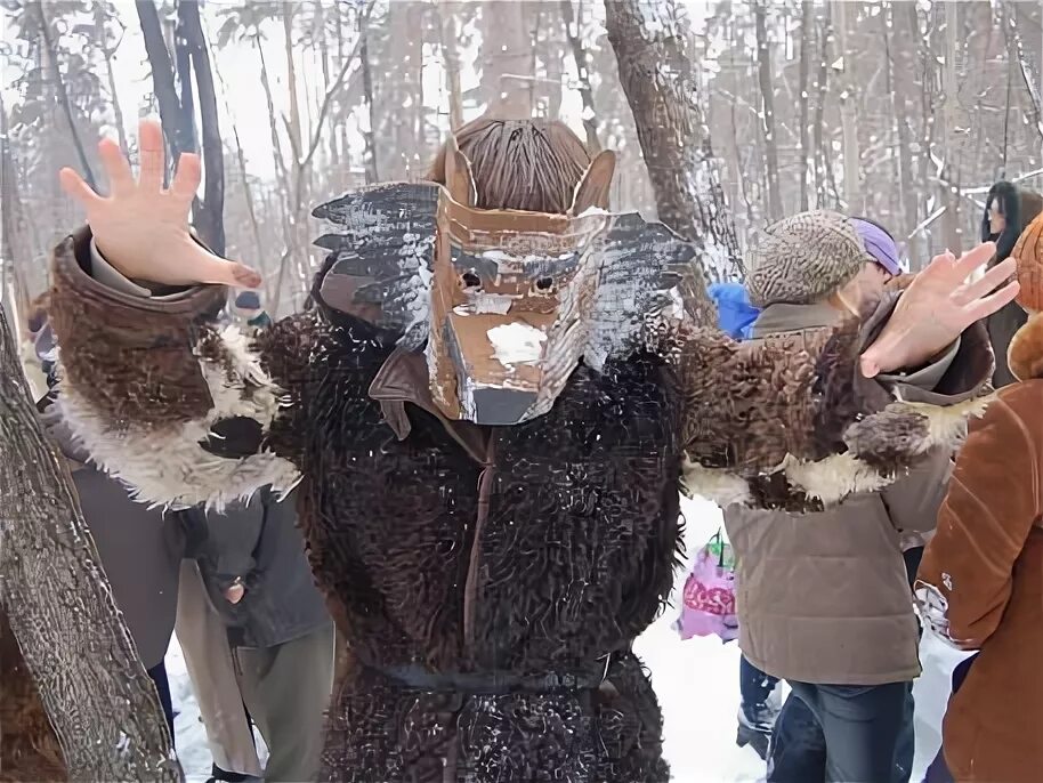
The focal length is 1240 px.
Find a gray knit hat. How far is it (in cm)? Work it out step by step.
Position in the image: (803, 259)
Endpoints: (746, 282), (859, 237)
Size in pixels = √((859 - 746)² + (282 - 237)²) = 122 px
Physical size ≈ 22.5 cm
Depth = focal length × physical size / size in pixels = 1240 × 22.5 / 122 = 228.7 cm
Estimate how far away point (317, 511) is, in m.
1.664
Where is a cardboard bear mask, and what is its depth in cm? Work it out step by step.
Position in the image: (500, 285)
Endpoints: (325, 268), (681, 306)
Size in pixels = √((681 - 325)² + (306 - 268)²) = 358 px
Physical size ≈ 45.8 cm
Depth = focal length × physical size / size in pixels = 1240 × 45.8 / 358 = 158.6 cm
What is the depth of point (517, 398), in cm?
154.3
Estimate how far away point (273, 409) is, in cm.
167.8
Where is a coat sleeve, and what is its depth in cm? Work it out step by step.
Position in the image: (819, 410)
Endpoints: (682, 426), (988, 389)
Size in pixels = √((988 - 682)² + (426 - 389)²) = 308 px
Physical size ≈ 41.1 cm
Depth = focal length × physical size / size in pixels = 1240 × 41.1 / 308 = 165.5 cm
